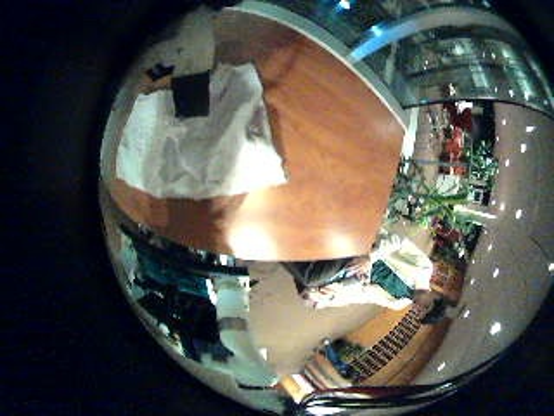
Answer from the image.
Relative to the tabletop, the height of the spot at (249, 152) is 0.06 m.
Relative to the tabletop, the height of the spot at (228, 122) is 0.03 m.
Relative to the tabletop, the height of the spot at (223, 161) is 0.05 m.
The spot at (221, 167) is 0.05 m above the tabletop.
